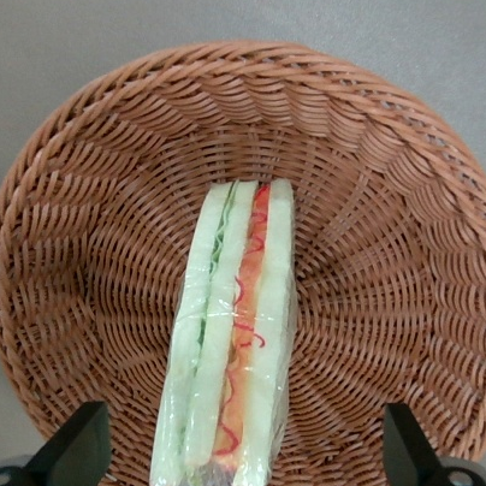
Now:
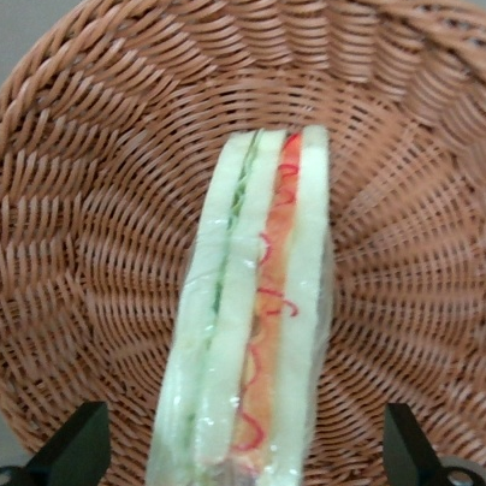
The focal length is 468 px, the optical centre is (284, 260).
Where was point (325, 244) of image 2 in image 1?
[289, 284]
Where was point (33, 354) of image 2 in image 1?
[53, 367]
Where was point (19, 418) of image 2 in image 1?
[45, 421]
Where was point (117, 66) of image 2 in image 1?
[113, 133]
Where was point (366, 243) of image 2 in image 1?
[329, 272]
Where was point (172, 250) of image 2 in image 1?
[167, 278]
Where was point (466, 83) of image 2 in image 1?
[402, 147]
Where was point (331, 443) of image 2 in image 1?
[308, 434]
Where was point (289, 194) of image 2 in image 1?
[259, 242]
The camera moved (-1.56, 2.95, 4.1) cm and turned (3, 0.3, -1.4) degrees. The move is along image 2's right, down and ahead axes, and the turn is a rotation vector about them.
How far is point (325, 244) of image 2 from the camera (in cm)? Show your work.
In image 1: (289, 284)
Lens distortion: small
Corrected for the turn = (289, 284) rotated by (-3, -0.3, 1.4) degrees = (286, 309)
Disparity in y = 309 − 244 = 65 px
Pixels from centre = 309 − 260 = 49 px
Depth = (focal length × move down − pixels from centre × move ahead) / disparity = (468 × 2.95 − 49 × 4.1) / 65 = (1380.6 − 200.9) / 65 = 1179.7 / 65 = 18.1 cm
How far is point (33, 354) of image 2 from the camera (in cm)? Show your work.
In image 1: (53, 367)
Lens distortion: small
Corrected for the turn = (53, 367) rotated by (-3, -0.3, 1.4) degrees = (44, 388)
Disparity in y = 388 − 354 = 34 px
Pixels from centre = 388 − 260 = 128 px
Depth = (focal length × move down − pixels from centre × move ahead) / disparity = (468 × 2.95 − 128 × 4.1) / 34 = (1380.6 − 524.8) / 34 = 855.8 / 34 = 25.2 cm
